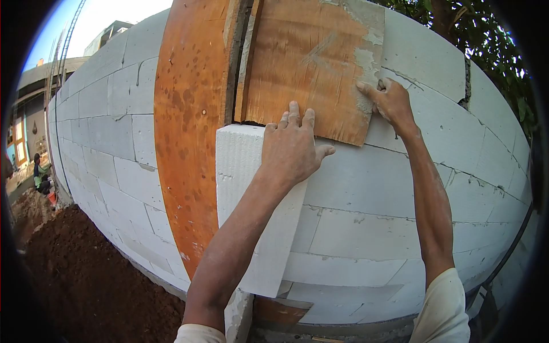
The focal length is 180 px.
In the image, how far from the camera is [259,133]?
340 millimetres

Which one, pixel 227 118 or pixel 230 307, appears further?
pixel 230 307

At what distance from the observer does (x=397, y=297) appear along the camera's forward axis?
2.038 ft

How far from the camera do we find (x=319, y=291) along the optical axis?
25.22 inches

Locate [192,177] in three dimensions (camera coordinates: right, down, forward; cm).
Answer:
(-25.7, 2.1, 50.7)

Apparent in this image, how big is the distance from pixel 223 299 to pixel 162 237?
0.711m

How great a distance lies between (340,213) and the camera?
47.9 cm

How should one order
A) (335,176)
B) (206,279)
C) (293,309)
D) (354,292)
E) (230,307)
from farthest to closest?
1. (293,309)
2. (354,292)
3. (230,307)
4. (335,176)
5. (206,279)

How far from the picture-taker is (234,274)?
0.231m

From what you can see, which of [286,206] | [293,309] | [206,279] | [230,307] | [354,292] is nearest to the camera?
[206,279]

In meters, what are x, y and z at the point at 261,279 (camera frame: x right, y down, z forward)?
(-0.049, 0.370, 0.515)

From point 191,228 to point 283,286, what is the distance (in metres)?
0.485

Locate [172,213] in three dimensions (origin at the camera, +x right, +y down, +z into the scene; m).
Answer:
(-0.409, 0.170, 0.604)

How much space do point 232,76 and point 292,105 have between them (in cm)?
15.8

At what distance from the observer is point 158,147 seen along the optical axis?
0.499m

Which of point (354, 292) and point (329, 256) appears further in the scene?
point (354, 292)

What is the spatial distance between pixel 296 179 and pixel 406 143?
0.225 meters

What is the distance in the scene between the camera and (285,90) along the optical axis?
1.211 feet

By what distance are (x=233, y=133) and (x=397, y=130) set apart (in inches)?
12.70

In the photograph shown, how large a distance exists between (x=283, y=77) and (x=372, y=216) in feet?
1.494

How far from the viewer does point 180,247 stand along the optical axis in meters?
0.692

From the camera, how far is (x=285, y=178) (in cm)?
25.5

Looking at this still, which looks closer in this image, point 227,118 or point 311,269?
point 227,118
